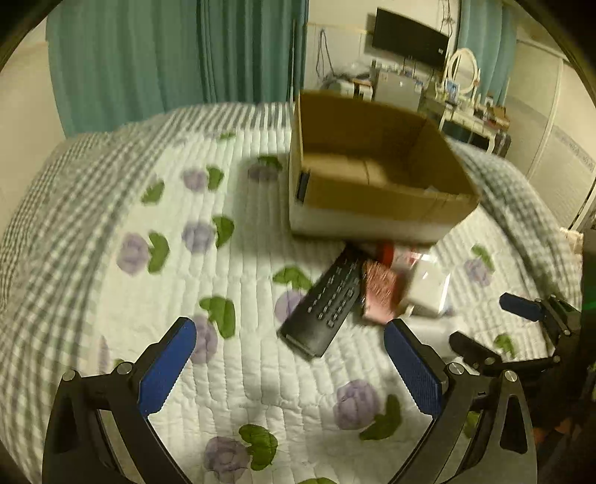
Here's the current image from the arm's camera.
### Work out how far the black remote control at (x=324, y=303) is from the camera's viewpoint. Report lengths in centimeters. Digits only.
20.8

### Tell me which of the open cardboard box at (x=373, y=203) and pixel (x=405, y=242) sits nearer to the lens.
open cardboard box at (x=373, y=203)

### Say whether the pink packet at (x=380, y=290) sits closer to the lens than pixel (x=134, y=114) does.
yes

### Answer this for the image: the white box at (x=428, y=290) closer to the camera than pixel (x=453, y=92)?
yes

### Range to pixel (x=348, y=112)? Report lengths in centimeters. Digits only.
28.2

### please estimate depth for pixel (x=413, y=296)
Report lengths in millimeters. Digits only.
204

